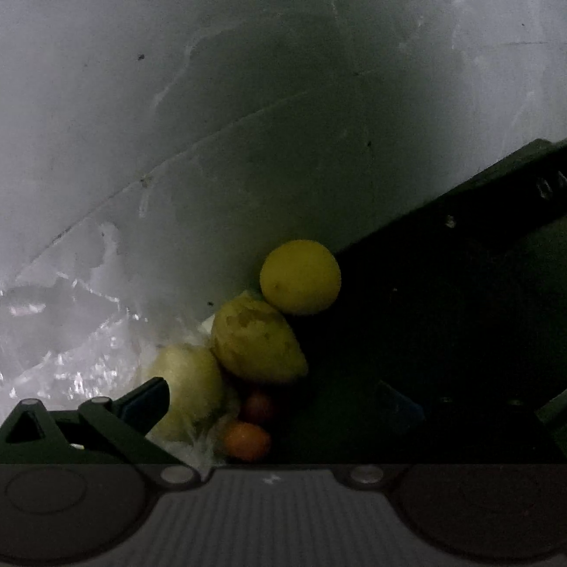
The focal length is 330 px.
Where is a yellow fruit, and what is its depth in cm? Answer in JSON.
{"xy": [300, 274], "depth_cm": 20.9}
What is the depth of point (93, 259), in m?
0.186
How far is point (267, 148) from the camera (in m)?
0.189
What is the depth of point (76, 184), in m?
0.152
